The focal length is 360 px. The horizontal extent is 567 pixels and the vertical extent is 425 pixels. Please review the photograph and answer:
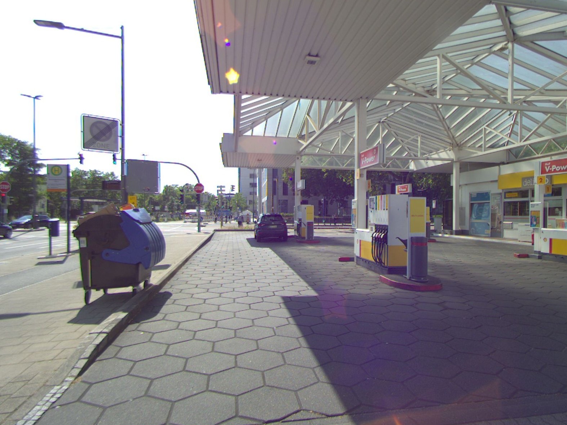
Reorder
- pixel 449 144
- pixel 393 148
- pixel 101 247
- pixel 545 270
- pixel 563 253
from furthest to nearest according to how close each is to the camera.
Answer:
pixel 393 148 → pixel 449 144 → pixel 563 253 → pixel 545 270 → pixel 101 247

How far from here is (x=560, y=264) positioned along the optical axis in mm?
9650

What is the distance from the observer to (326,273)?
27.8 feet

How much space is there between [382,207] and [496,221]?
15811 mm

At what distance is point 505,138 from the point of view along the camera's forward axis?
891 inches

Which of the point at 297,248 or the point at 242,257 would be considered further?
the point at 297,248

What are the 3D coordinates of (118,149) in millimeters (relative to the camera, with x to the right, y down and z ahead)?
(-5307, -1966, 11919)

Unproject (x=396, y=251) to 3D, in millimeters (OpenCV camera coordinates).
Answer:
(2752, 913, 8457)

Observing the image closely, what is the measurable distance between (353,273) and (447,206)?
1937cm

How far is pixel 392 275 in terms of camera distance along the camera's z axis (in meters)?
7.58

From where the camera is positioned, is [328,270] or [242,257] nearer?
[328,270]

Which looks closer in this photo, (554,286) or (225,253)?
(554,286)

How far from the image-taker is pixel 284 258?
34.8 feet

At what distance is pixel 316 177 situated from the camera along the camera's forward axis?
70.2 metres

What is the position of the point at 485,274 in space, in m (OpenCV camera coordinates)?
(4.81, 1.43, 8.12)

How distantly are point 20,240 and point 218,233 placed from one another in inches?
407

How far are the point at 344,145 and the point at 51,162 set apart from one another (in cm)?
1853

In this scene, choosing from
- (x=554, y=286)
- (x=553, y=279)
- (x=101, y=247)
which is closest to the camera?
(x=101, y=247)

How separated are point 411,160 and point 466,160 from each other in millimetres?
4578

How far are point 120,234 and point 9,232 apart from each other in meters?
25.7

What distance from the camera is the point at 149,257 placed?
643cm

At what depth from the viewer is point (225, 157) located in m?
25.4

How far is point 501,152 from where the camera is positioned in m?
23.7
